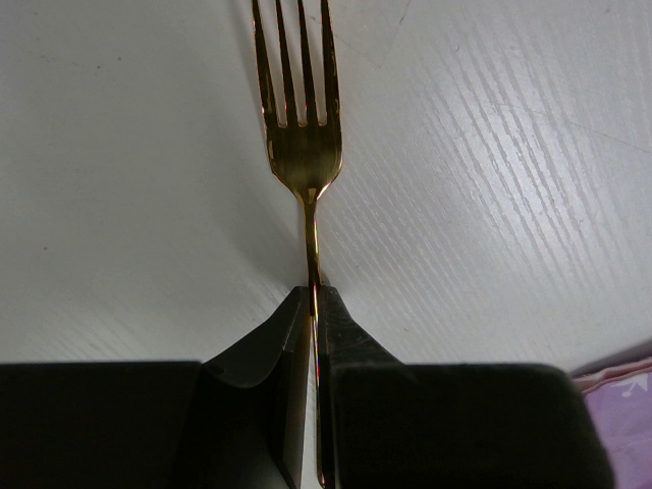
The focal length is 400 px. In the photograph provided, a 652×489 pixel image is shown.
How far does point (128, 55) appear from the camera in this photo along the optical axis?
11.2 cm

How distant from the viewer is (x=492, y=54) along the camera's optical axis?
0.372ft

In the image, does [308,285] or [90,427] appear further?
[308,285]

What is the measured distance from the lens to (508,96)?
0.389 feet

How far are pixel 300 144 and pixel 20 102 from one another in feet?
0.273

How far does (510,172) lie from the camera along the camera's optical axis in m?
0.128

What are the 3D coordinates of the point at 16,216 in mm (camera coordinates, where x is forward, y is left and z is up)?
(132, 104, 11)

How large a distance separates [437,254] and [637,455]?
136 millimetres

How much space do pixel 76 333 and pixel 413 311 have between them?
13.0 cm

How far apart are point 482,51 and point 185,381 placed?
0.119 metres

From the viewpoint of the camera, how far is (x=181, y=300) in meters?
0.147

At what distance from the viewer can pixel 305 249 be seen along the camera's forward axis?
13.9cm

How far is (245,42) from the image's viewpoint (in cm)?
11.1

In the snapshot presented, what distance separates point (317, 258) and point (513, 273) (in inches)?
2.83

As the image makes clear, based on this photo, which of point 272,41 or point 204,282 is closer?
point 272,41

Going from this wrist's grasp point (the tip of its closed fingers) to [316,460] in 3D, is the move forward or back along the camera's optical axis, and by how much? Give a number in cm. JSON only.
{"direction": "forward", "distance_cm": 3.6}

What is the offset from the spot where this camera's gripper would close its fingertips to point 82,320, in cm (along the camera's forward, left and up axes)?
(0.1, 8.8, -1.0)

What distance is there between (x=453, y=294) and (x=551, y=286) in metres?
0.036

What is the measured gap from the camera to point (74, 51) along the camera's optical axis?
11.1 cm

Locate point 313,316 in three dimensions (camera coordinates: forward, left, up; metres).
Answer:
(0.146, 0.006, -0.024)

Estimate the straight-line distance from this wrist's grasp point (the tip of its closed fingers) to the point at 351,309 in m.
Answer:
0.016

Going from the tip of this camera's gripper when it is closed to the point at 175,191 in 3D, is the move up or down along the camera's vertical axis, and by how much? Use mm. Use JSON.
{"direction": "up", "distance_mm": 35}

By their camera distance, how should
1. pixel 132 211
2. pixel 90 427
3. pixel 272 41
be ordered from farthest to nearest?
pixel 132 211 > pixel 272 41 > pixel 90 427

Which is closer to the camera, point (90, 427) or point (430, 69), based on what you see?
point (90, 427)

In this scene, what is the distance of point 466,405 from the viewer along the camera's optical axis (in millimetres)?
31

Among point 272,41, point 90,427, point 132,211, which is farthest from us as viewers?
point 132,211

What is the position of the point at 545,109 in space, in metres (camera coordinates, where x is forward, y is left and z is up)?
(0.120, -0.066, 0.043)
